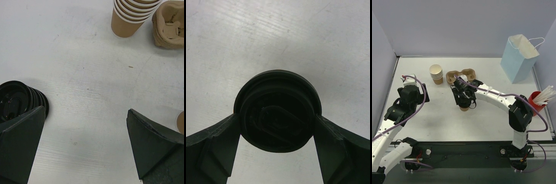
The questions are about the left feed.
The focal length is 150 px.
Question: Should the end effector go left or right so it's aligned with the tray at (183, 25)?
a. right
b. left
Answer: a

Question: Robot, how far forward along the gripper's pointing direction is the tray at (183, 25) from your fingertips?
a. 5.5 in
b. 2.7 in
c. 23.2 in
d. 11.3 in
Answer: d

